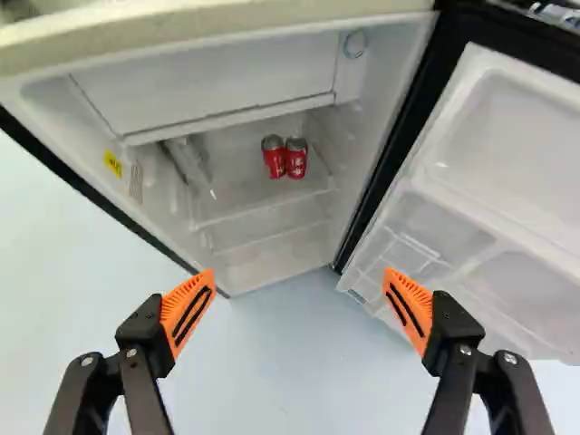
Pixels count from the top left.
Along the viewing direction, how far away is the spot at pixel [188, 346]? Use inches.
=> Around 29.3 inches.
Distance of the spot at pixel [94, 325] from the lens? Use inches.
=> Its depth is about 30.5 inches.
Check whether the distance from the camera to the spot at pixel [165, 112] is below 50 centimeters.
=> yes
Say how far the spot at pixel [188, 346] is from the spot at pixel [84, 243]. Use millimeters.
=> The distance is about 689 millimeters.
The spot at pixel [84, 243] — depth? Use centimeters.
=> Estimated at 94.2 centimeters.
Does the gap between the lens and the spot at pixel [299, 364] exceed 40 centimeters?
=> yes
